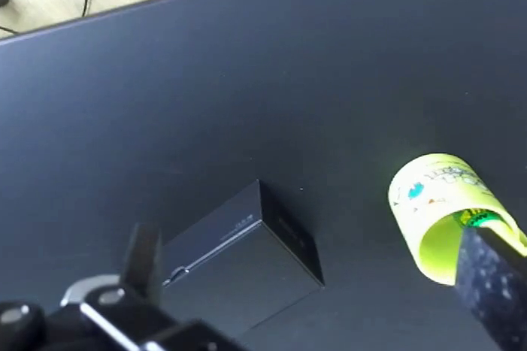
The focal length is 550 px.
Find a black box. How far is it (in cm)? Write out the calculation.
Position in the image: (241, 263)
Edges: (201, 220), (269, 317)
Size in pixels = √((269 − 201)² + (317 − 220)²) = 118 px
Real size ≈ 11.9 cm
Distance = focal length × real size ÷ size in pixels = 550 × 11.9 ÷ 118 = 55.5 cm
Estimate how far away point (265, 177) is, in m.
0.562
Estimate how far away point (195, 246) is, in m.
0.548
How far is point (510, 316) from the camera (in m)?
0.133
